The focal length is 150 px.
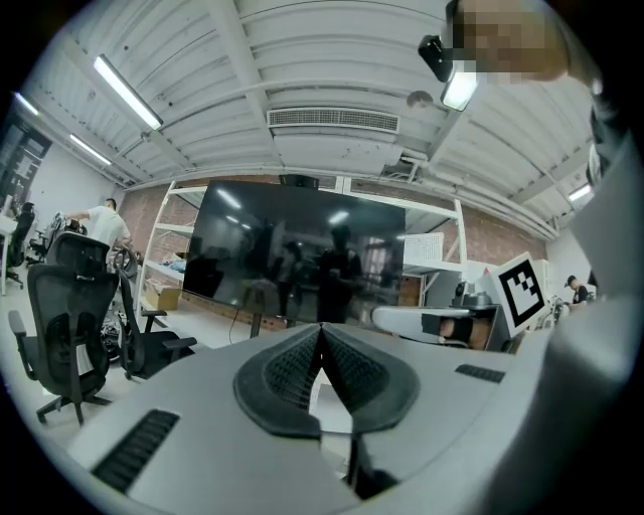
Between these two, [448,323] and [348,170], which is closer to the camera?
[448,323]

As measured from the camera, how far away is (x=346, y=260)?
0.740m

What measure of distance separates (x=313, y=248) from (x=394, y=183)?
1520mm

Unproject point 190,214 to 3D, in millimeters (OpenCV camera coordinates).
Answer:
(-2037, -620, 1914)

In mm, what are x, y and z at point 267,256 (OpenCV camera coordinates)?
(-264, 14, 726)

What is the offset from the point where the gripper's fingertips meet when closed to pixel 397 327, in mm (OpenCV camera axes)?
(74, 25, 32)

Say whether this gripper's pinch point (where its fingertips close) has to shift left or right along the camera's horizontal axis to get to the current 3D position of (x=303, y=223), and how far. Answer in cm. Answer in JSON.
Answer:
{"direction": "left", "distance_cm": 9.4}

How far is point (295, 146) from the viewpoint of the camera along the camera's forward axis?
4.574 ft

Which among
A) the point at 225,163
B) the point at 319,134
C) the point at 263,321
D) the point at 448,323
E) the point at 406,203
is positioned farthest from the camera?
the point at 225,163

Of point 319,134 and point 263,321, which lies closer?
point 319,134

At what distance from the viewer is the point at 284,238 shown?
29.12 inches

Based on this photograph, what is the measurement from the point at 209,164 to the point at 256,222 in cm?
253.9

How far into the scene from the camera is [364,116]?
103.3 cm

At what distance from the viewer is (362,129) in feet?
3.720

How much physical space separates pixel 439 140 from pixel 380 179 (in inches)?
30.83

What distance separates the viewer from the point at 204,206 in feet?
2.441

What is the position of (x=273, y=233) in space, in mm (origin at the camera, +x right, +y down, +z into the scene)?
(-238, -103, 740)

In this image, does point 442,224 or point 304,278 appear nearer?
point 304,278

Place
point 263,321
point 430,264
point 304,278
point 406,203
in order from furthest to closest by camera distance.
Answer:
1. point 263,321
2. point 406,203
3. point 430,264
4. point 304,278

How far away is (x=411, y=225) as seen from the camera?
1.320m

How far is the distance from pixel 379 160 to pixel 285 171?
3.667ft

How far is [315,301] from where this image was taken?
710mm

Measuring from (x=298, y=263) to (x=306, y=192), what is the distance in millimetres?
378

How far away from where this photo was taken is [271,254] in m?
0.728

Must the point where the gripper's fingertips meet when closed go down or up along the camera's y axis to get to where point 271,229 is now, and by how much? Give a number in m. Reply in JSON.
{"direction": "up", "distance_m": 0.177}

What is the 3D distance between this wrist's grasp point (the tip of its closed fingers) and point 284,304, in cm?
64.9

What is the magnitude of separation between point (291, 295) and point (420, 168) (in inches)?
74.81
